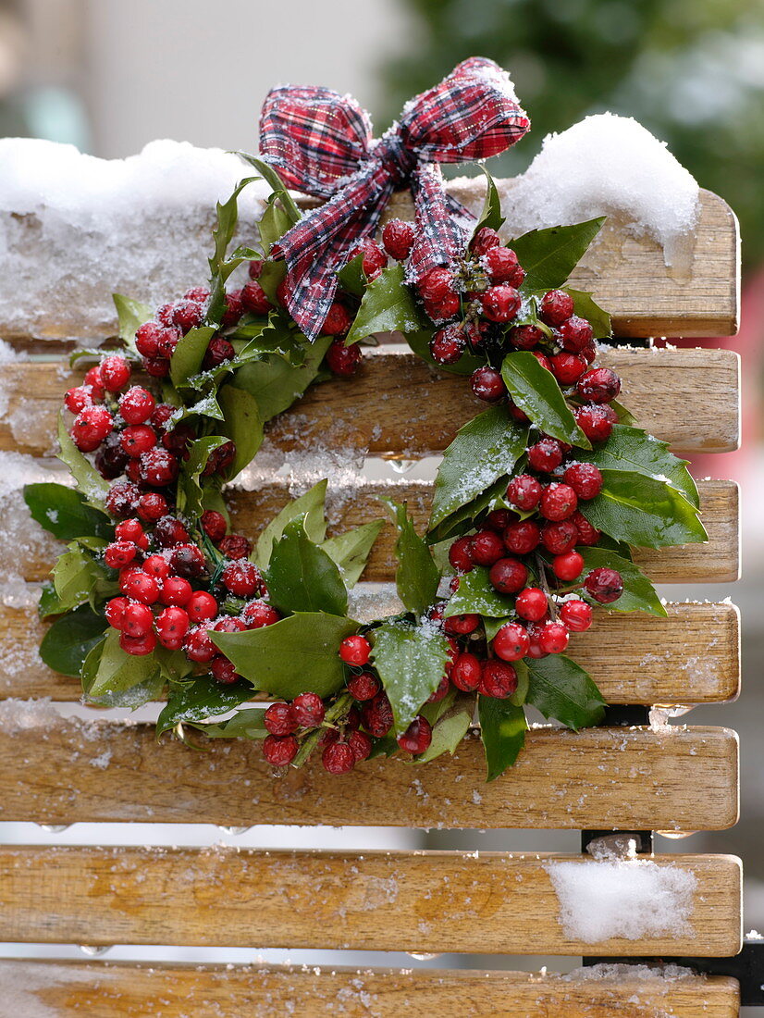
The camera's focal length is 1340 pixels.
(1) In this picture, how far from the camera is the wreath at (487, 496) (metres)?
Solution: 0.488 metres
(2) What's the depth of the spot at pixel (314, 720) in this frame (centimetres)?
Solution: 47.8 centimetres
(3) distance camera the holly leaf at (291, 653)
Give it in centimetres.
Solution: 48.1 centimetres
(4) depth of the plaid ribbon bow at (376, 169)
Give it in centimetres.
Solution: 51.9 centimetres
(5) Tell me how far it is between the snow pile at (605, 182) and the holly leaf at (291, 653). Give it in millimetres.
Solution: 220 millimetres
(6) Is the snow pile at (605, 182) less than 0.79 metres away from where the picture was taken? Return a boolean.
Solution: True
